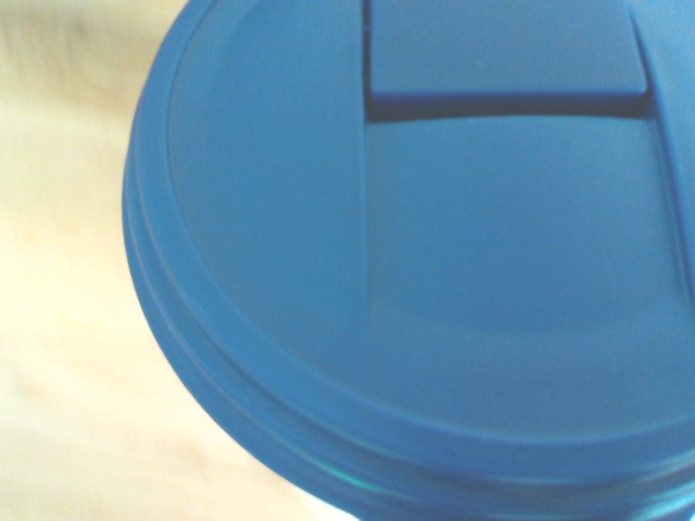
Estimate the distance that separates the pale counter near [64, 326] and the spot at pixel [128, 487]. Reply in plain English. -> Straight-line distance, the pale counter near [64, 326] to the spot at pixel [128, 487]: 87 millimeters.
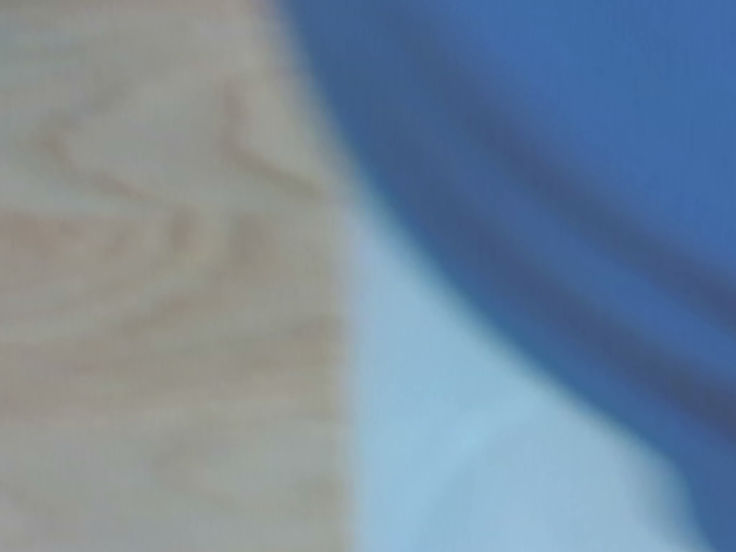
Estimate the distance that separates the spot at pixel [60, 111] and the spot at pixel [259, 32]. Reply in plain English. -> Straight-line distance, the spot at pixel [60, 111] to the spot at pixel [259, 32]: 47 millimeters.
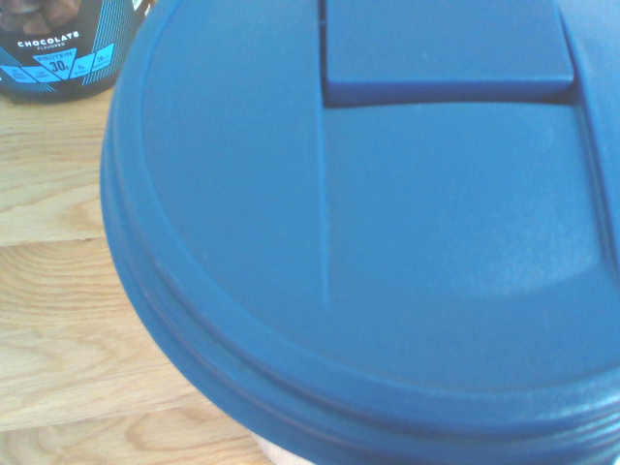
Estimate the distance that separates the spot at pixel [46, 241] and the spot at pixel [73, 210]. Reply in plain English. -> Straight-line distance, the spot at pixel [46, 241] to the spot at pixel [73, 210]: 23 millimeters.
